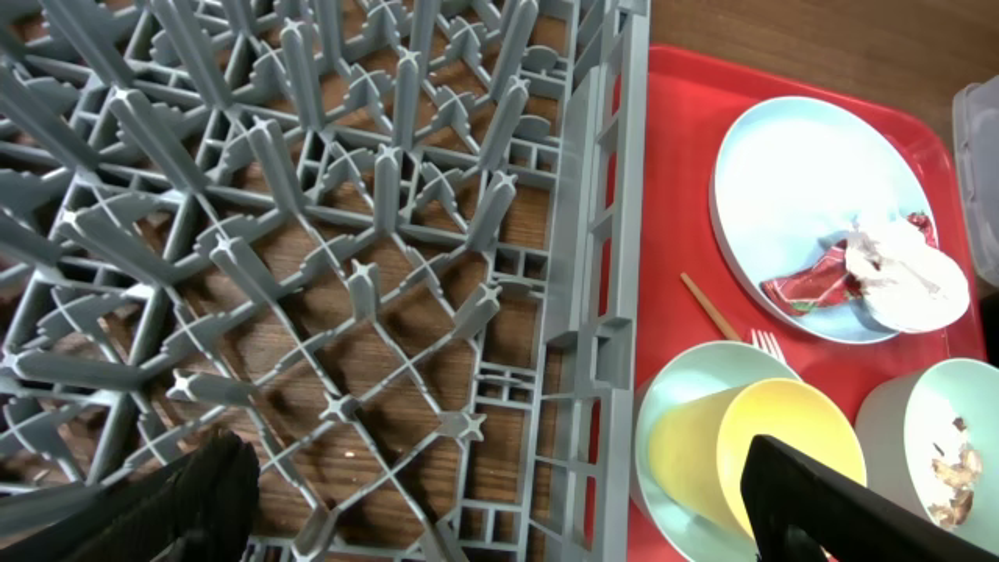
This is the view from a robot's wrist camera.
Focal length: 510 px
### Hit the plate located at (814, 174) from its right side, as seen in the image: would it move toward the picture's middle?
yes

### Would a sideways shift to the camera's left take the gripper away from or toward the small yellow cup located at (703, 436)?
away from

